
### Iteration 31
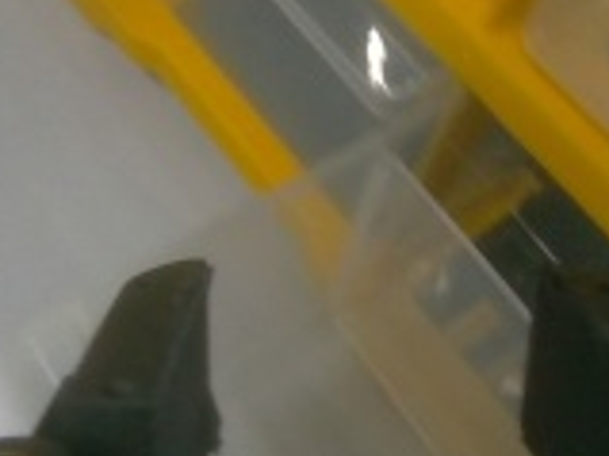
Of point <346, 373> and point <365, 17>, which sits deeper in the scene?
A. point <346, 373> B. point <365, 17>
A

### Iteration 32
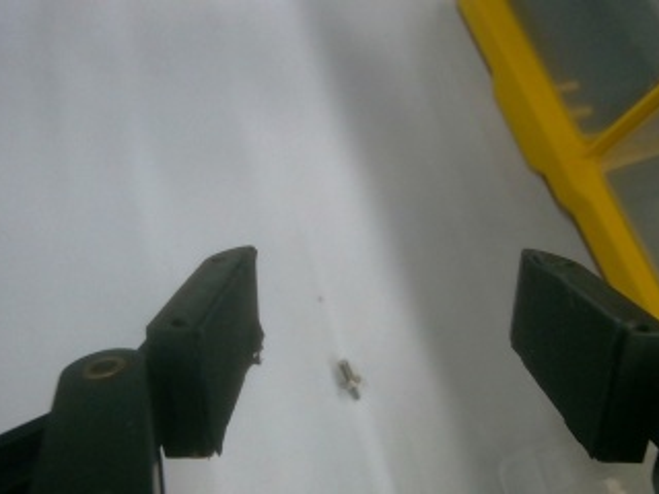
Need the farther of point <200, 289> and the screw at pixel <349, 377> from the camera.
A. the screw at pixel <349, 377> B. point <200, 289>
A
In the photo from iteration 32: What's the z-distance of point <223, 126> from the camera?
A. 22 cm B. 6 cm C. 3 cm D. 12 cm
A
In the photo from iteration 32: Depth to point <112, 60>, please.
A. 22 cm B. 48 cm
A

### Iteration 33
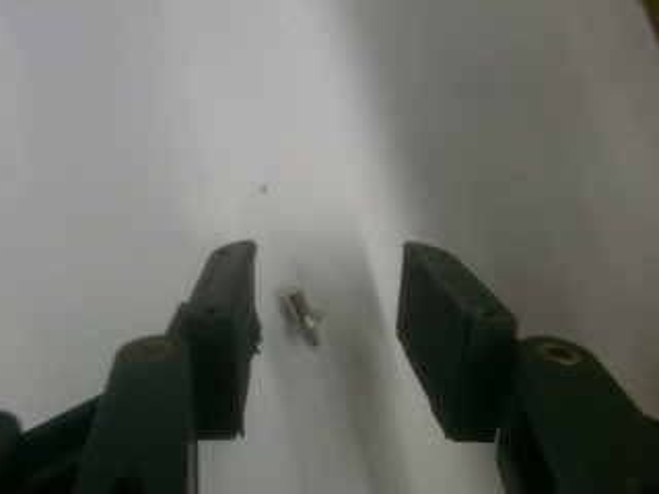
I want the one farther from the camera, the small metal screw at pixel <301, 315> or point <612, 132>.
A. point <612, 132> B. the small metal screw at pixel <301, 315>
A
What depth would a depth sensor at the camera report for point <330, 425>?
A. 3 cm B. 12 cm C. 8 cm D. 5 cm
B

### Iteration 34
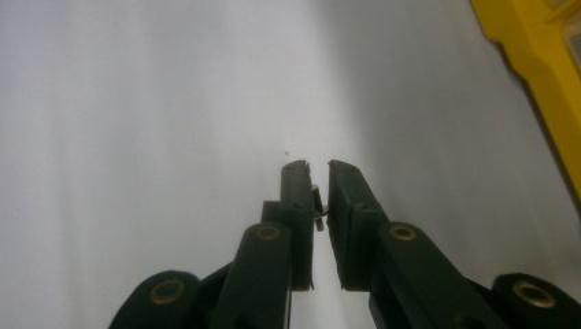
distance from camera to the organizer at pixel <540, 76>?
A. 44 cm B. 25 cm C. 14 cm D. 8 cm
C
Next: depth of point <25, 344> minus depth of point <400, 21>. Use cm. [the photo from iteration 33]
-3 cm.
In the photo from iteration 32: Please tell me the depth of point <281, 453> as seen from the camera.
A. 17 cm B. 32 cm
A
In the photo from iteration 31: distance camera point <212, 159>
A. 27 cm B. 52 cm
A
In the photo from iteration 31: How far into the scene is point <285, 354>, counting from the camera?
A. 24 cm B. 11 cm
A
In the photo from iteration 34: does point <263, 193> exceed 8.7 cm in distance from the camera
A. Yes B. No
A
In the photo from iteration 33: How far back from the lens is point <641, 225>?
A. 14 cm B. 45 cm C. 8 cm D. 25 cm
A
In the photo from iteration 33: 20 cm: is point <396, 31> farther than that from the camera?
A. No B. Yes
A
